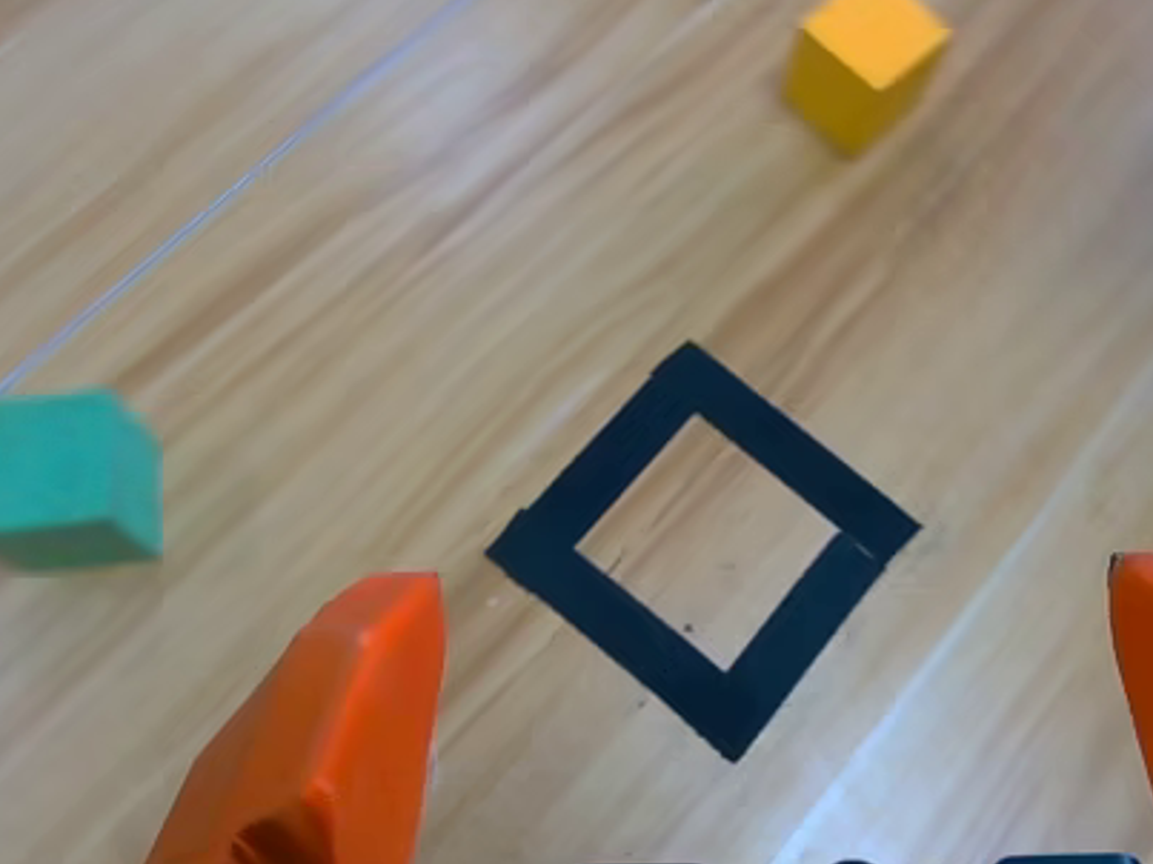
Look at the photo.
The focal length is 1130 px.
Which way, left or right, should the yellow cube seen at (868, 47) be dragged across the image to reach the green cube seen at (61, 467)?
Left

Please say whether the yellow cube seen at (868, 47) is narrow enough for gripper fingers that open to 0.11 m. Answer yes or no.
Yes

Which is it in the photo: is the green cube seen at (61, 467) up or down from the yellow cube seen at (868, 47)?
Down

